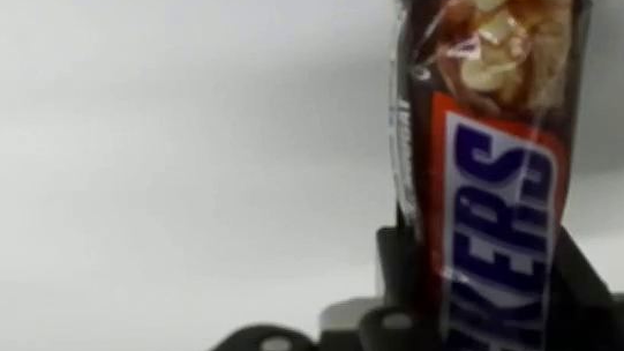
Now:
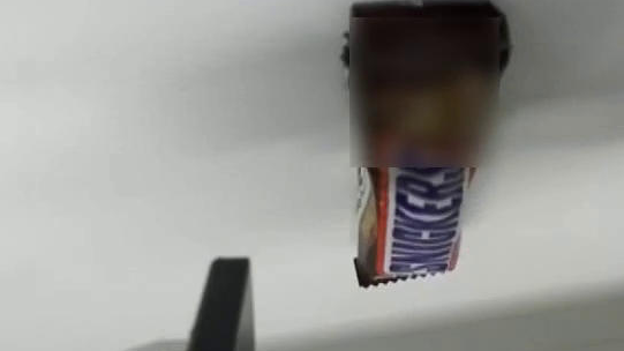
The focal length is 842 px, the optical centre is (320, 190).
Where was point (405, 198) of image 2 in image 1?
moved
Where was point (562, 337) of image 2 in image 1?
out of view
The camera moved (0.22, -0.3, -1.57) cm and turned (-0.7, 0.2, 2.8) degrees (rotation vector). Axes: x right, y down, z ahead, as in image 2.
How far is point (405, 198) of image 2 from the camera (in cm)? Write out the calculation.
Match in image 1: it moved, so can't triangulate
Estimated depth: about 19.7 cm
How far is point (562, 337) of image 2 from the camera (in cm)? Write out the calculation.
Match in image 1: out of view, so can't triangulate
Estimated depth: about 37.8 cm
